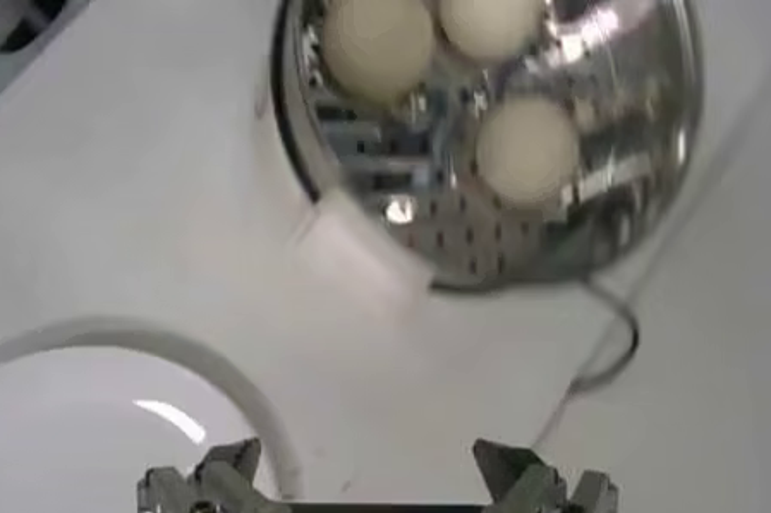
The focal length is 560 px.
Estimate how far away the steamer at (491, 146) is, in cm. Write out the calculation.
Real size ≈ 27.4 cm
Endpoints: (292, 146), (692, 146)
Size in pixels = 692 - 292 = 400 px
Distance = focal length · real size / size in pixels = 560 · 27.4 / 400 = 38.4 cm
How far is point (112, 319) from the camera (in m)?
0.48
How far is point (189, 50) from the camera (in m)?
0.50
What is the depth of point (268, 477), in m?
0.51
